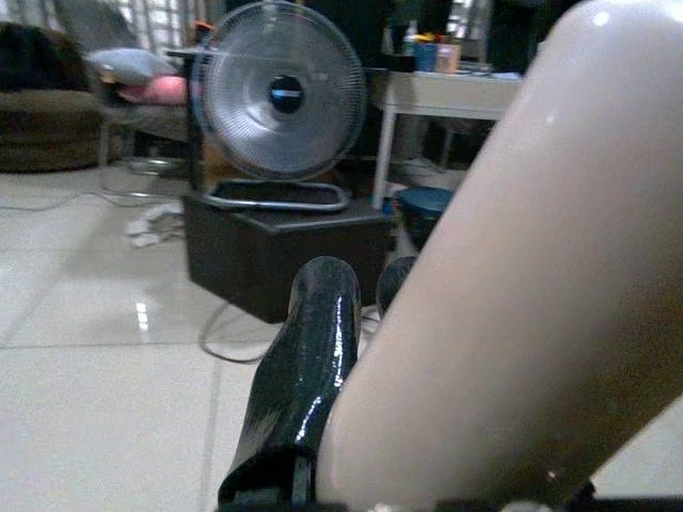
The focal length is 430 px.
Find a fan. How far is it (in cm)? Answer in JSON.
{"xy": [279, 84], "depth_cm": 102.6}
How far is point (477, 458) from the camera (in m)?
0.064
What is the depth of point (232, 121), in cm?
103.2
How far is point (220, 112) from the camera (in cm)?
102.1
